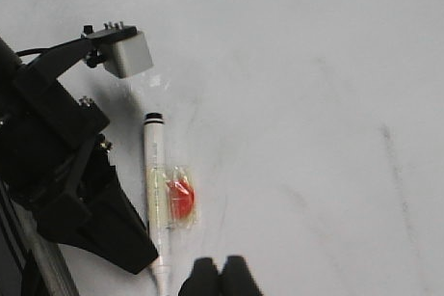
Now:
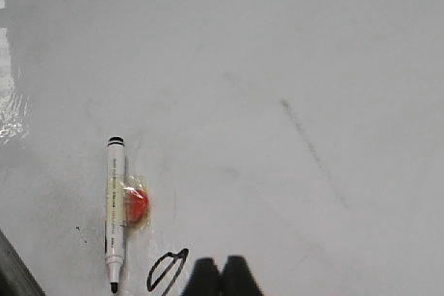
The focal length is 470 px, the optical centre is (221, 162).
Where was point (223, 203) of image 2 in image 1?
[282, 236]
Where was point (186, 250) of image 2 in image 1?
hidden
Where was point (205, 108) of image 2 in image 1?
[283, 99]
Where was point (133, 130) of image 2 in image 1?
[188, 96]
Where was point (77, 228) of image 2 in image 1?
hidden
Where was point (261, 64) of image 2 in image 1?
[368, 63]
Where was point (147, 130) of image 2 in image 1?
[206, 102]
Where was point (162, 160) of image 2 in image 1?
[218, 149]
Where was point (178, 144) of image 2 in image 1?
[241, 135]
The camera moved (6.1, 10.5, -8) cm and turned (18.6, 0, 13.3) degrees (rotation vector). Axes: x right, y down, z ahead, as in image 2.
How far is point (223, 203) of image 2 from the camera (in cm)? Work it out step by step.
In image 1: (282, 236)
Lens distortion: small
Corrected for the turn = (282, 236) rotated by (-18.6, 0, -13.3) degrees = (325, 387)
Parallax in y = 387 - 203 = 184 px
Pixels from centre = 387 - 162 = 225 px
Depth = (focal length × move down - pixels from centre × move ahead) / parallax = (470 × 10.5 - 225 × (-8)) / 184 = (4935 - (-1800)) / 184 = 6735 / 184 = 36.6 cm
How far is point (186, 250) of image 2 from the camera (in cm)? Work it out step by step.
In image 1: hidden, so can't triangulate
Depth by eye ≈ 36.2 cm
